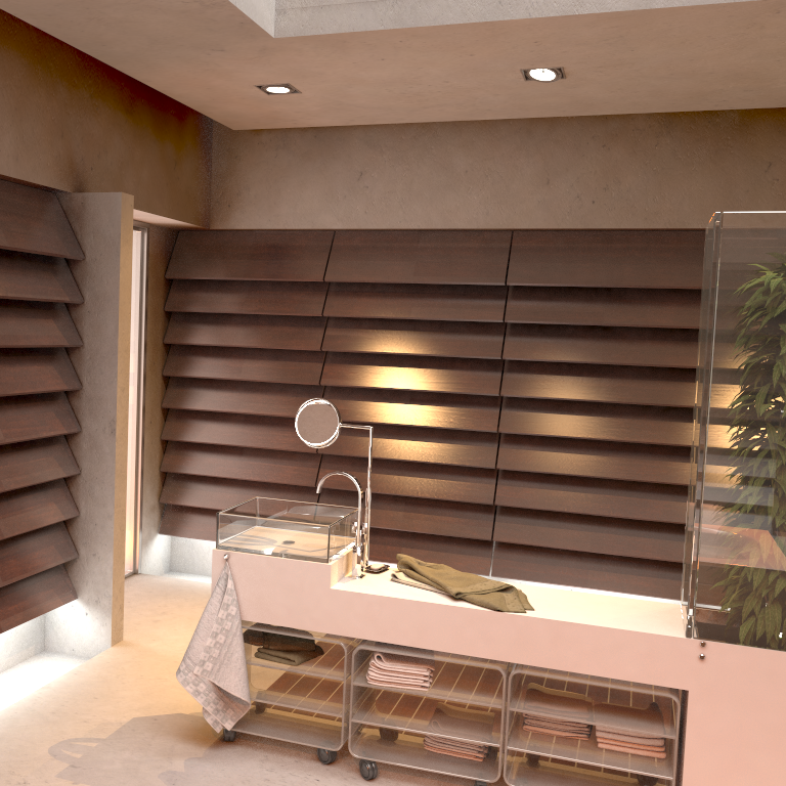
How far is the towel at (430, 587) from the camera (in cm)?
301.5
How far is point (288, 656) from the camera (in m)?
3.138
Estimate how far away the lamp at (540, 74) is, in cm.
363.8
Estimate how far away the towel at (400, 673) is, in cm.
298.8
